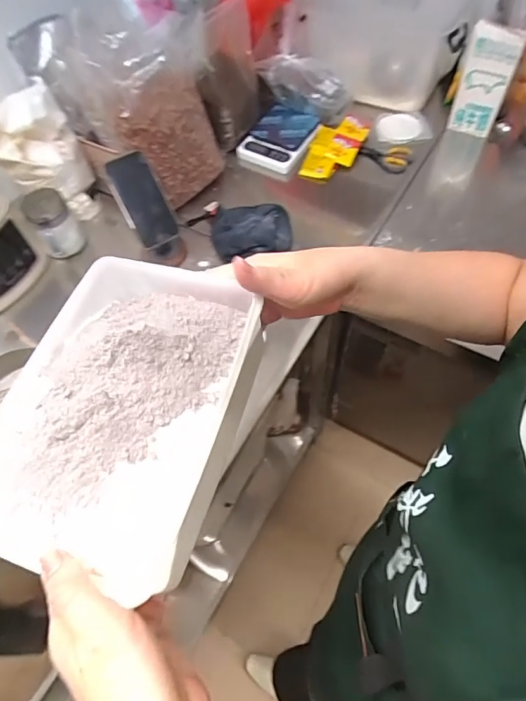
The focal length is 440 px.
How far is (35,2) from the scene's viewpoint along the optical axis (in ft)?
2.971

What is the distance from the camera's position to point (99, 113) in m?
0.817

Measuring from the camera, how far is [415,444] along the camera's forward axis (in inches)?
50.84

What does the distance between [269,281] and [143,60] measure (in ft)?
2.221

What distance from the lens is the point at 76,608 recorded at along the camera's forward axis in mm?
220

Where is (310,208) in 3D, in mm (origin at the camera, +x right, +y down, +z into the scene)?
(146, -441, 1359)

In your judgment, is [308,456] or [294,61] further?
[308,456]

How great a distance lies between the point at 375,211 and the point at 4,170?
1.024m

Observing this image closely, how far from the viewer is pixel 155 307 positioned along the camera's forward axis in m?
0.356

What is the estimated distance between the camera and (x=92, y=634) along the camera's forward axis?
216mm

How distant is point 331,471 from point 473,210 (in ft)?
2.907

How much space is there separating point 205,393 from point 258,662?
4.093 ft

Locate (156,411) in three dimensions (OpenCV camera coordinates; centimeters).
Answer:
(-6.5, 3.8, 27.0)

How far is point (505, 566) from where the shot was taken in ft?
0.781

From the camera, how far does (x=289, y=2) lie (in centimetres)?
88.3

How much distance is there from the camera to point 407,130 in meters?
1.001

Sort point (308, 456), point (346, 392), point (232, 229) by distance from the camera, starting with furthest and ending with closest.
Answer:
point (308, 456) > point (346, 392) > point (232, 229)

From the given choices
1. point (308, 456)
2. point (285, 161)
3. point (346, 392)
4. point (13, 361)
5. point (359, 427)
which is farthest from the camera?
point (308, 456)

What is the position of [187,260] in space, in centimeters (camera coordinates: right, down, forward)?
(-14.8, -17.7, 86.6)

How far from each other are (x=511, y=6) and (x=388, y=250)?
2.580ft

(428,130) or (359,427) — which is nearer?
(428,130)

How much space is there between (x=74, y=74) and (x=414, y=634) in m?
0.912

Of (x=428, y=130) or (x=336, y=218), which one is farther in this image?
(x=336, y=218)
